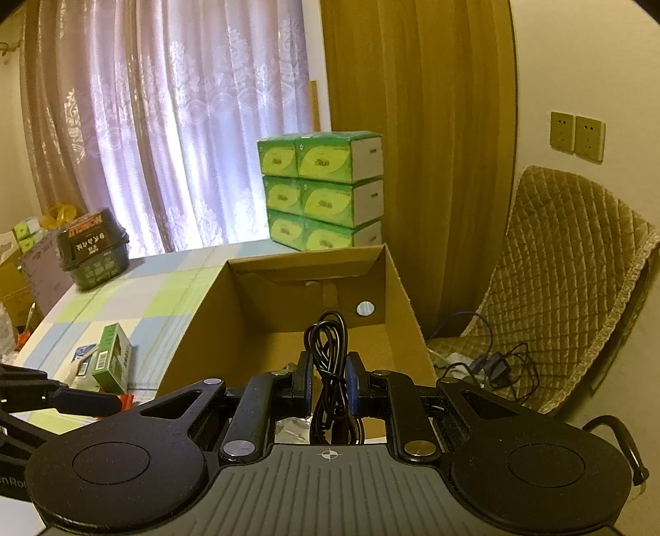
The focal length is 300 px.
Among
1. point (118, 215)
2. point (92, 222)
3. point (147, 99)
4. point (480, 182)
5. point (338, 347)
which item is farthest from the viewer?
point (118, 215)

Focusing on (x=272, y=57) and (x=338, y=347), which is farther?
(x=272, y=57)

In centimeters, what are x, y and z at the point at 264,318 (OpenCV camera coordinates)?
(-9.4, 4.9, 44.5)

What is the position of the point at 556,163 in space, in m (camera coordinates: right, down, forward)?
(0.531, -0.285, 0.534)

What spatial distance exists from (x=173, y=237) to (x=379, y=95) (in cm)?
138.3

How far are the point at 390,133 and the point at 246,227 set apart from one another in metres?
1.15

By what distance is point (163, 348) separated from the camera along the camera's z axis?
1.476 feet

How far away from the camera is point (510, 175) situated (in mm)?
716

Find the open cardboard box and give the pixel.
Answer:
(406, 313)

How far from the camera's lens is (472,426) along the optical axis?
61mm

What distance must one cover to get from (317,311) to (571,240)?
1.713ft

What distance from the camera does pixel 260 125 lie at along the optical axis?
133.9 centimetres

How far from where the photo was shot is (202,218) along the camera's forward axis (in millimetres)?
1556

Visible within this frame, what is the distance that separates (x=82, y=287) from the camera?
61.9 cm

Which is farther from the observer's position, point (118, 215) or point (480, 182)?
point (118, 215)

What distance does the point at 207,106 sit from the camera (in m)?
1.27

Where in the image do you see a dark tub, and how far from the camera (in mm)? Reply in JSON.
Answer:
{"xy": [93, 252], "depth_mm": 596}

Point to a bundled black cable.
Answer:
(330, 351)

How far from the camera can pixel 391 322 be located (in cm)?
39.2

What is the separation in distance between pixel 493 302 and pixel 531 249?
0.21 metres

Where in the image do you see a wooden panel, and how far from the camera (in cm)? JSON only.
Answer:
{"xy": [417, 124], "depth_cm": 63.7}
